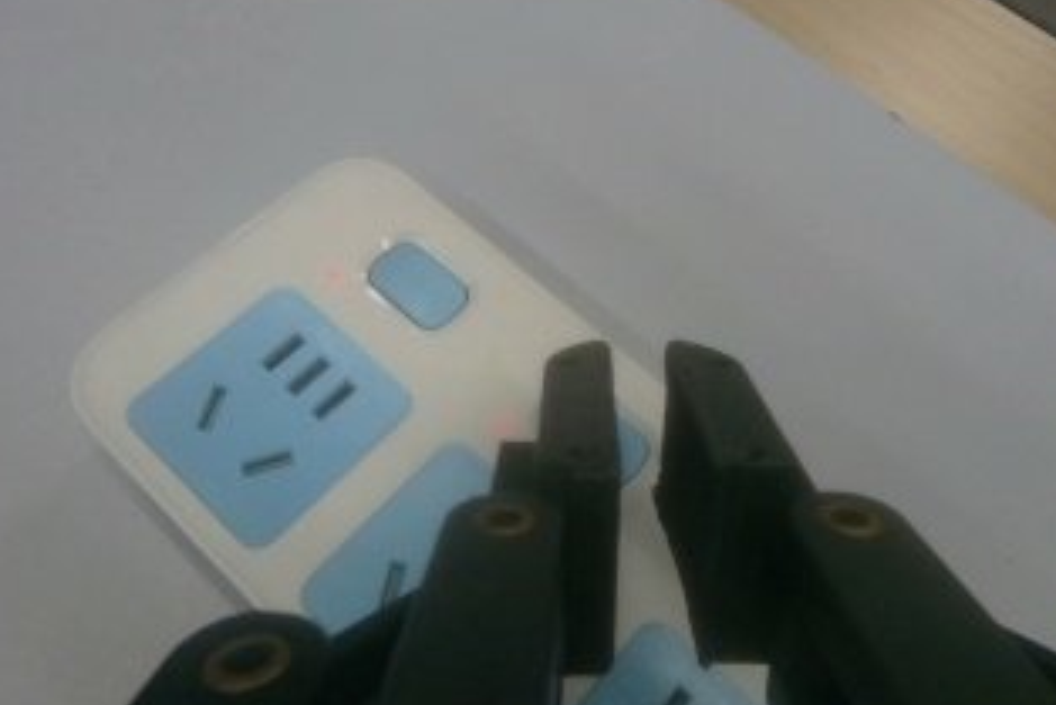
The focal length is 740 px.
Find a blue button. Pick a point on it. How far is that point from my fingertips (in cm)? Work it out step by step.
Where the fingertips would meet: pixel (630, 396), depth ≈ 11.2 cm
Blue button: pixel (413, 278), depth ≈ 13.3 cm
Ahead = object depth - fingertip depth = 13.3 - 11.2 = 2.1 cm
Right of the fingertips ≈ -3.8 cm
Down from the fingertips ≈ -2.0 cm
Total distance = √(ahead² + right² + down²) = √(2.1² + (-3.8)² + (-2.0)²) = 4.8 cm
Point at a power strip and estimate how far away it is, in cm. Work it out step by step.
Position in the image: (308, 389)
Opposite edges: (186, 532), (482, 236)
Apparent span = √((482 - 186)² + (532 - 236)²) = 419 px
Real span ≈ 7.0 cm
Depth = focal length · real span / apparent span = 740 · 7.0 / 419 = 12.4 cm
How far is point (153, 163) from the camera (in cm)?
17.2
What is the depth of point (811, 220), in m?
0.184
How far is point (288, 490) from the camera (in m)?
0.116
